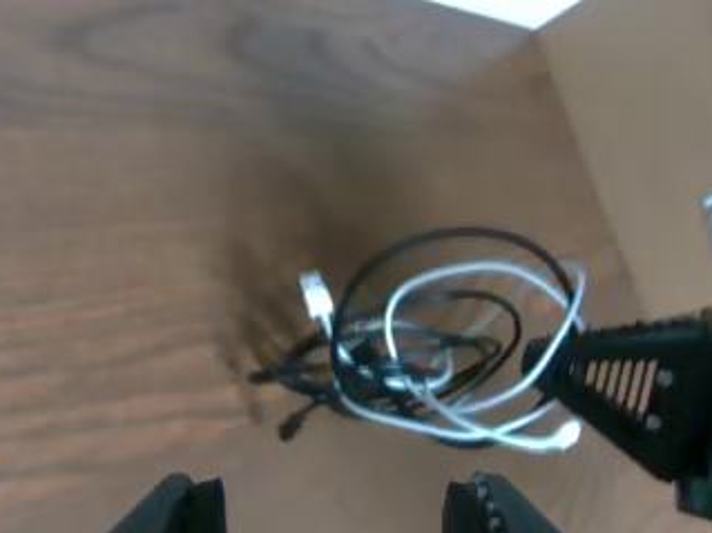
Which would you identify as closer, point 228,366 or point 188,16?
point 228,366

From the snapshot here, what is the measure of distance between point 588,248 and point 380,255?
38.1 cm

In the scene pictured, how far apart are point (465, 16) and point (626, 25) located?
0.216m

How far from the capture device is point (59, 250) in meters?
0.376

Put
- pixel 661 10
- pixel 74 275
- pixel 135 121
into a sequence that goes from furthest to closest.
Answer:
pixel 661 10, pixel 135 121, pixel 74 275

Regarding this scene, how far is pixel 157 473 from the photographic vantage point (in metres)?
0.375

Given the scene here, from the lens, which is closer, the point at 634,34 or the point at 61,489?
the point at 61,489

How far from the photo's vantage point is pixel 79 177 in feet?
1.307

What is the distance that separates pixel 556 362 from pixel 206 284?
21.3cm

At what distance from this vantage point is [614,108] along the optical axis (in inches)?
35.82

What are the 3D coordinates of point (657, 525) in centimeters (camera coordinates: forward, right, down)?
(75.0, 30.8, 26.6)

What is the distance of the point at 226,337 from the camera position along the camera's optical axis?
43.6 centimetres

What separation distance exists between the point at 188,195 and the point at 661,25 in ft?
2.190

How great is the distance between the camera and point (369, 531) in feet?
1.532

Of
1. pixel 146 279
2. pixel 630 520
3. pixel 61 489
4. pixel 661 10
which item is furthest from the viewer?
pixel 661 10

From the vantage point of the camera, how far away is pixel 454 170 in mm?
693

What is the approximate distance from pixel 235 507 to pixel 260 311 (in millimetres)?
121

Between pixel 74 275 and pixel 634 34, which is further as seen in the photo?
pixel 634 34

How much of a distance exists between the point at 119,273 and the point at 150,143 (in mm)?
91

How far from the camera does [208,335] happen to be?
42.7 cm

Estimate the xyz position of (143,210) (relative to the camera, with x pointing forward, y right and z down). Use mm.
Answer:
(422, -125, -33)

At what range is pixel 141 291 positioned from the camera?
1.328 feet

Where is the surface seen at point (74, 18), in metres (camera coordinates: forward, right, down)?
(0.431, -0.170, -0.150)
